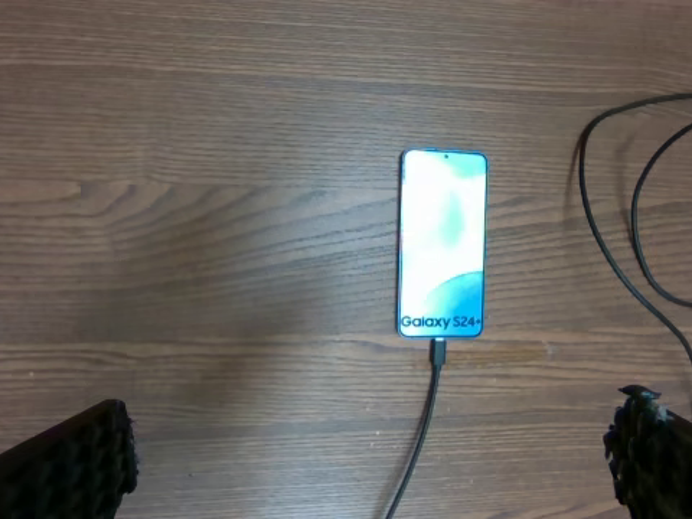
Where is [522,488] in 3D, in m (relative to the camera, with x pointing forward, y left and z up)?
(0.417, -0.160, -0.207)

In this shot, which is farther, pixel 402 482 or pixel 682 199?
pixel 682 199

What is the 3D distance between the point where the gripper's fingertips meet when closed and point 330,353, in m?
0.30

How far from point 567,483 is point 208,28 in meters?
0.50

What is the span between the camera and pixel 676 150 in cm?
43.5

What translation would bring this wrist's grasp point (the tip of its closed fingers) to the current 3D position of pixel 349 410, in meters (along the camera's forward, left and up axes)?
(0.297, -0.001, -0.092)

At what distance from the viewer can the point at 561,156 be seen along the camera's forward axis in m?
0.42

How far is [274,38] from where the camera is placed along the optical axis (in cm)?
37.9

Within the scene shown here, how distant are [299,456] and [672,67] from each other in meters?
0.49

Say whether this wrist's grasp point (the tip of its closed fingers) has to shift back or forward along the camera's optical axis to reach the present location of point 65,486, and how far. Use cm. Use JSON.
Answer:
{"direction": "back", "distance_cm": 2.6}

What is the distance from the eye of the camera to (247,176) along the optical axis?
37.7 cm

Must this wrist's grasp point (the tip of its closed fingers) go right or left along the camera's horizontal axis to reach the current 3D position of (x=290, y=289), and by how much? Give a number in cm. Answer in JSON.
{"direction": "left", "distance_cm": 4.7}

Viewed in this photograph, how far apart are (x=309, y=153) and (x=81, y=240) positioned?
18.7cm

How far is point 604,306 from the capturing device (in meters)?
0.43

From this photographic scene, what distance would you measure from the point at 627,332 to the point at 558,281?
3.43 inches

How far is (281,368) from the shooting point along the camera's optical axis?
0.38m

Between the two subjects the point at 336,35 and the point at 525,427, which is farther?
the point at 525,427

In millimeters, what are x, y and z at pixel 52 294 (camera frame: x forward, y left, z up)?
(357, 222, -27)

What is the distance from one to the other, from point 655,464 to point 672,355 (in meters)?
0.44

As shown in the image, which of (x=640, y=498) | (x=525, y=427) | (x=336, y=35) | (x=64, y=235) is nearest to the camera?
(x=640, y=498)

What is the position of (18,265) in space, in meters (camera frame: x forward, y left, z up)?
(0.354, 0.245, -0.005)

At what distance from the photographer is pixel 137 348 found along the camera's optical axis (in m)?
0.37

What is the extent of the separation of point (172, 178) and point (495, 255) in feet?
0.91

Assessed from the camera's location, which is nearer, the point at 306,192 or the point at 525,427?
the point at 306,192

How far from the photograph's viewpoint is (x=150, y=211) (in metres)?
0.37

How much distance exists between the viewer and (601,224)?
1.392 feet

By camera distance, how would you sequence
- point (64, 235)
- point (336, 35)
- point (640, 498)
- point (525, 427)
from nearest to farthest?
point (640, 498), point (64, 235), point (336, 35), point (525, 427)
